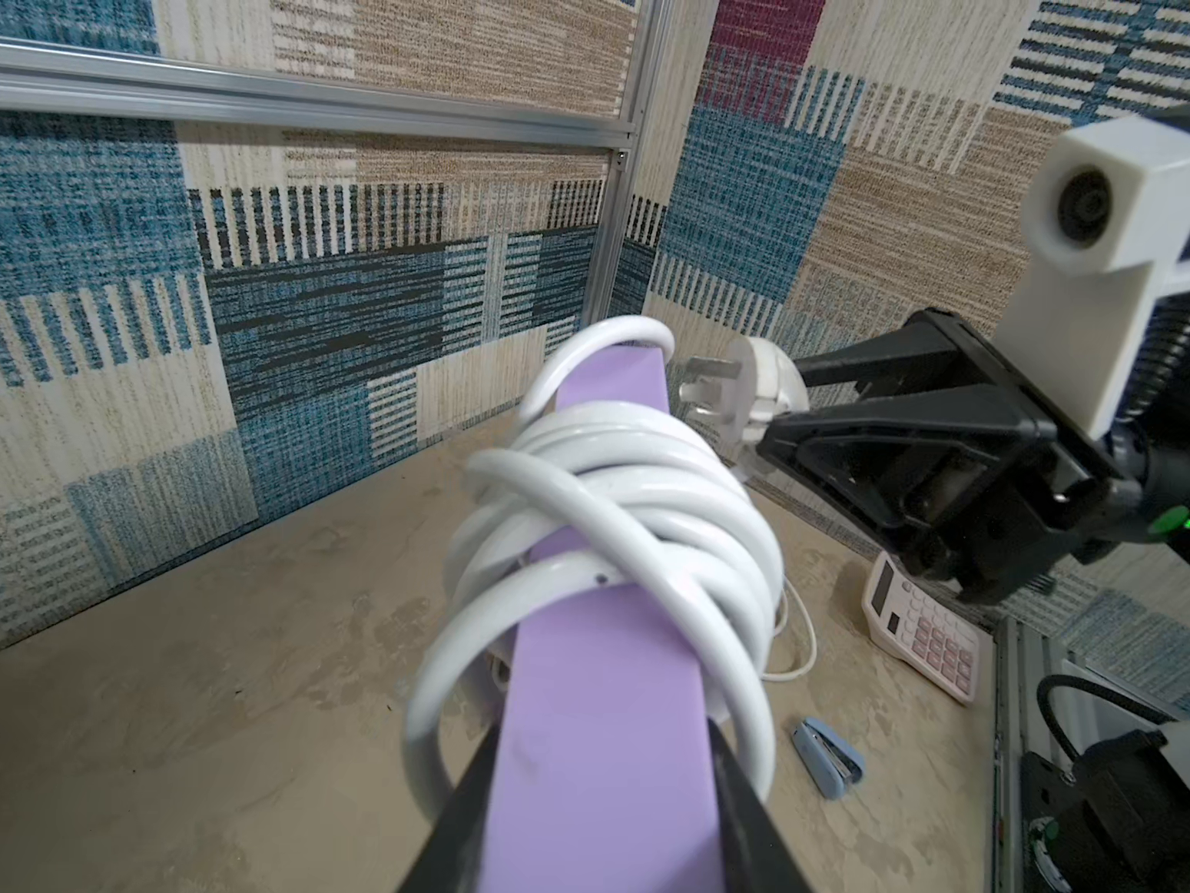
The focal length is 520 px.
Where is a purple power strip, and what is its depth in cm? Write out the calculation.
Pixel: (604, 818)
Opposite edges: (498, 753), (709, 753)
Size in pixels = 709 - 498 = 211 px
True size ≈ 3.0 cm
Depth = focal length * true size / size in pixels = 520 * 3.0 / 211 = 7.4 cm
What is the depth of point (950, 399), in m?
0.180
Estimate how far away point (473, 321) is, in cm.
69.3
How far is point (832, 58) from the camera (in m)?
0.581
